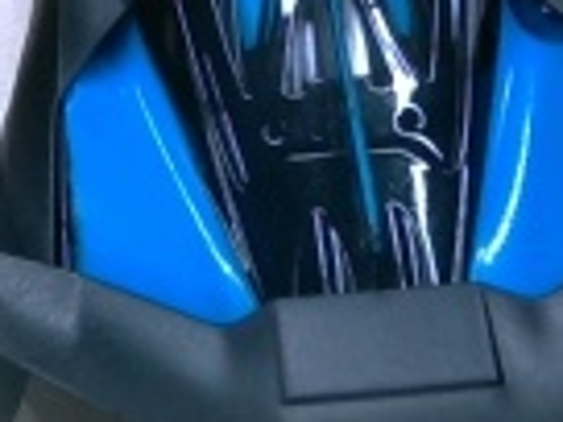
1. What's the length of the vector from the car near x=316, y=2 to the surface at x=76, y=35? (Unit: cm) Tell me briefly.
Somewhere around 2.5 cm.
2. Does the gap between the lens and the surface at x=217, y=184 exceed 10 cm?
nope
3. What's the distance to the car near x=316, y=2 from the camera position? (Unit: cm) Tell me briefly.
About 8.8 cm.
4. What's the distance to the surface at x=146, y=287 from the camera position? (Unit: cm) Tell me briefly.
7.8 cm from the camera.
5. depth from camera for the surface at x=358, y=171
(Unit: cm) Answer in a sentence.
It's roughly 8.3 cm from the lens.
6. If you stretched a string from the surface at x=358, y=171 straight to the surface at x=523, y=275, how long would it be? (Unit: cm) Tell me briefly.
roughly 1.7 cm
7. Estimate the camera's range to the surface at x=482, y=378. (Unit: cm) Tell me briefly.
7.1 cm.
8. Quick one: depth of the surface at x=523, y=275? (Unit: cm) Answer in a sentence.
I'd estimate 7.8 cm.
